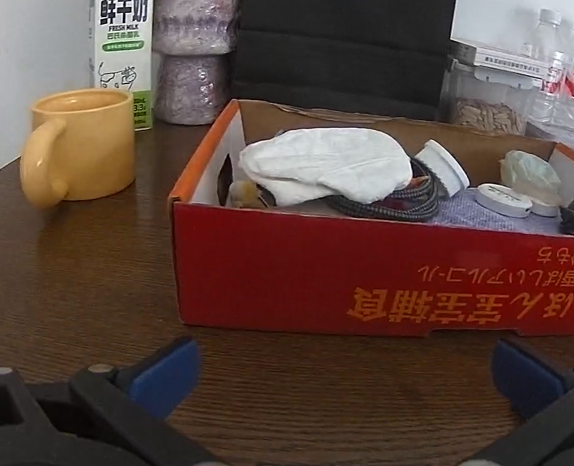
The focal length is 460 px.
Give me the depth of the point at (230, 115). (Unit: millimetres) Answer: 369 mm.
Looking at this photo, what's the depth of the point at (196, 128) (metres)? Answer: 0.571 m.
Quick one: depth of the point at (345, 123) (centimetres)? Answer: 40.4 cm.
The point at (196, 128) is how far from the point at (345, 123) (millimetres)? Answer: 240 mm.
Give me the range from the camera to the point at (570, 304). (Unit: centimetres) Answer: 22.6 cm.
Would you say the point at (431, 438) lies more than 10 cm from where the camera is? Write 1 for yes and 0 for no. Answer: 1
